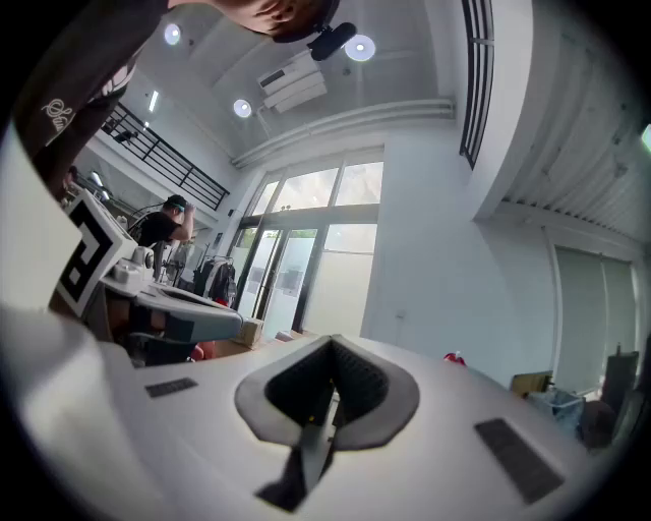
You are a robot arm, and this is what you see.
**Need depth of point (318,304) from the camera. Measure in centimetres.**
212.7

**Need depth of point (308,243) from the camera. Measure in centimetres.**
261.9

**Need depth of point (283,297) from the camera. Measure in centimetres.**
239.9

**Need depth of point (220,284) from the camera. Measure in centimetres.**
234.5

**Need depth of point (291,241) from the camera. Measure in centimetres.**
280.9

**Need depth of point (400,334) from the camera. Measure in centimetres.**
135.7

